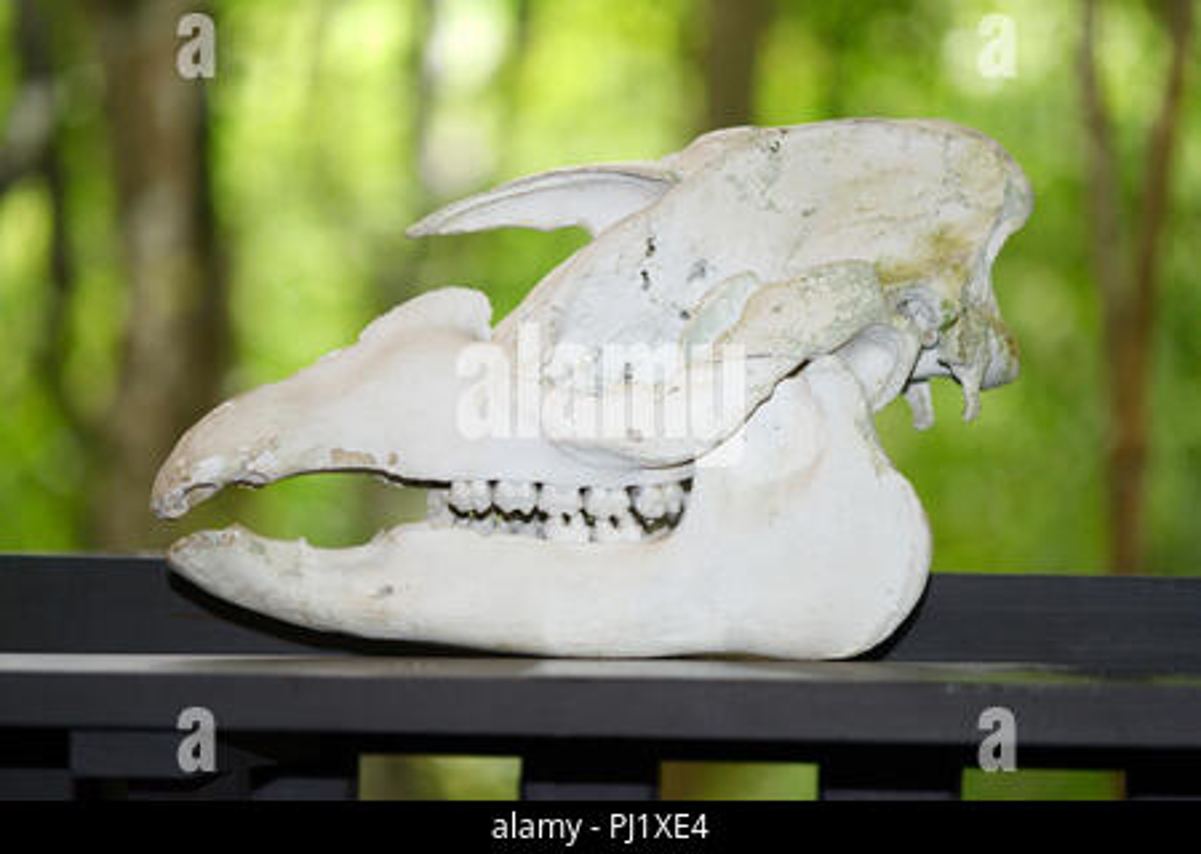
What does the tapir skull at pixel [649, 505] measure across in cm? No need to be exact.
24 cm

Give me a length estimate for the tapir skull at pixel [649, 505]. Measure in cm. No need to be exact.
42 cm

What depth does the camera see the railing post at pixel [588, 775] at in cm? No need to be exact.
118 cm

